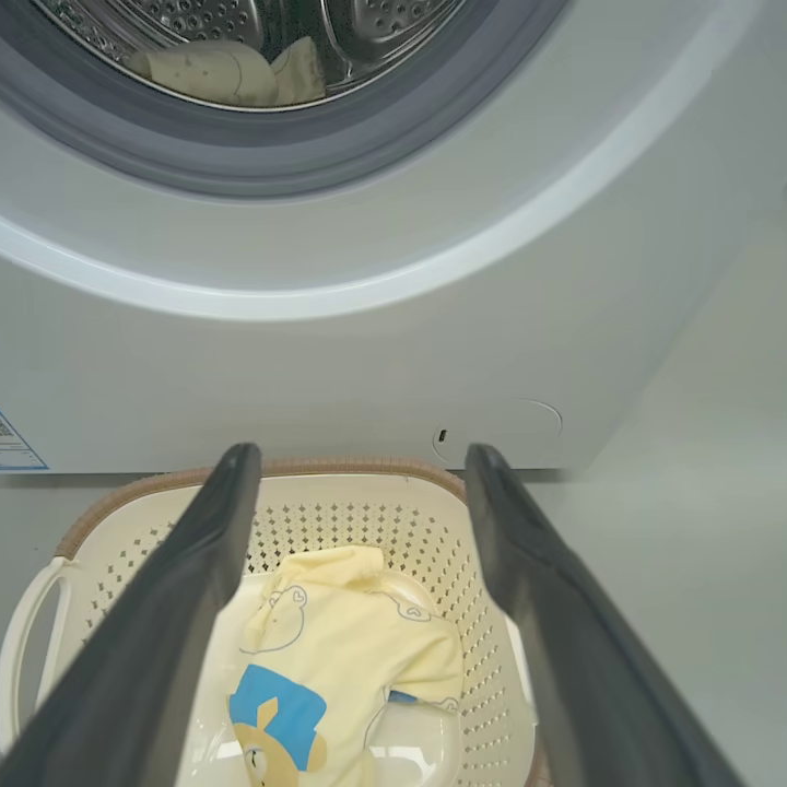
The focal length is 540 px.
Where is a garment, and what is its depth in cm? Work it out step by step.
Position in the image: (344, 646)
Endpoints: (246, 666), (461, 666)
Span in the image = 461 - 246 = 215 px
Physical span ~ 15.7 cm
Distance from the camera = focal length * physical span / span in the image = 540 * 15.7 / 215 = 39.4 cm
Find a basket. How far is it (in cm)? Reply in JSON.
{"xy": [384, 504], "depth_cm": 40.3}
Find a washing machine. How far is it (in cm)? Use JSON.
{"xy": [150, 274], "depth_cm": 34.0}
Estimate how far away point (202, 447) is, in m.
0.473
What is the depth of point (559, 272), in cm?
32.4
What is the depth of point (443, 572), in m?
0.418
